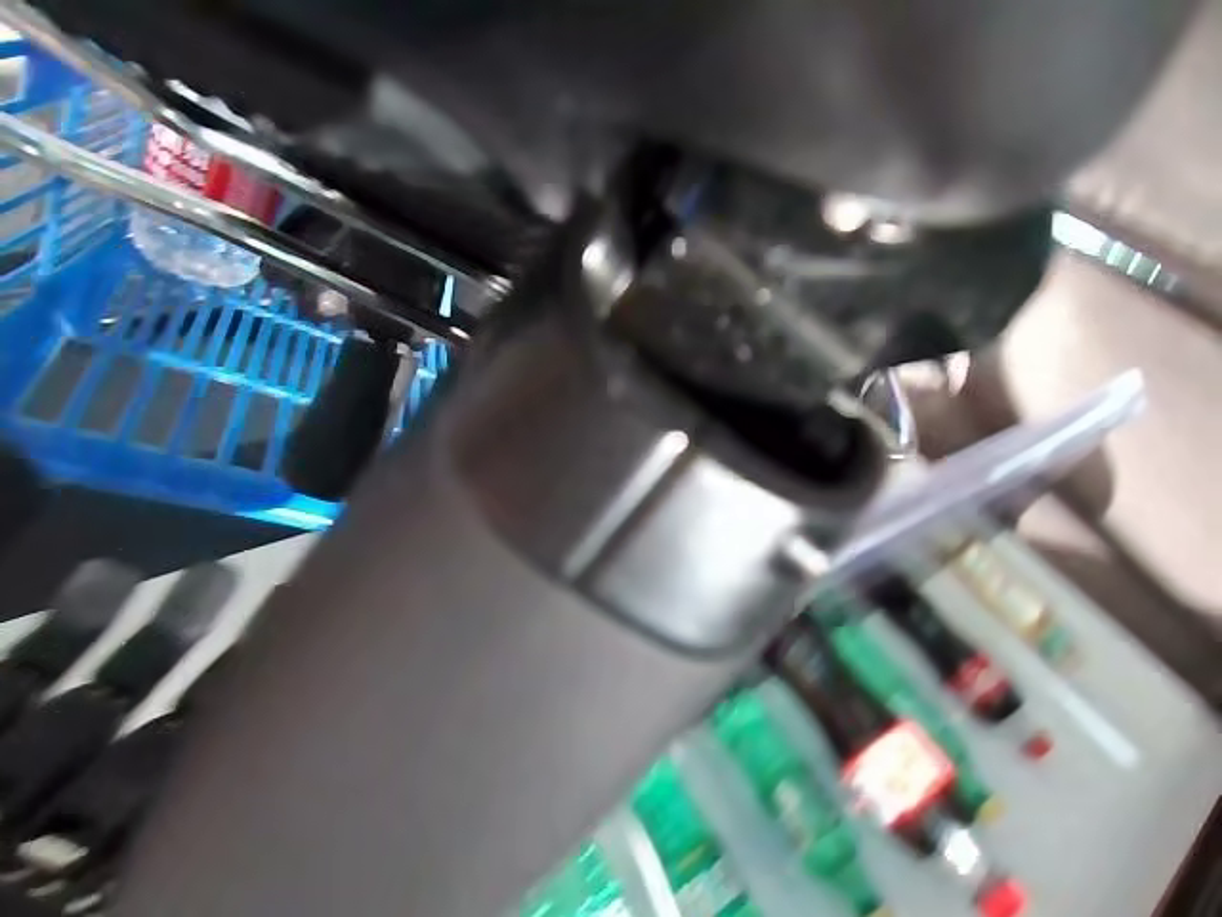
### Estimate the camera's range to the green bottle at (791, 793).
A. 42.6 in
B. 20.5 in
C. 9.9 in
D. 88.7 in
B

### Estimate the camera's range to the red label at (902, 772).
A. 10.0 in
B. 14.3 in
B

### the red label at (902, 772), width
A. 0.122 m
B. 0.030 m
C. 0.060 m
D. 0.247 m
C

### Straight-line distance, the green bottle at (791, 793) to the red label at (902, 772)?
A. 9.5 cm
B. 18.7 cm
B

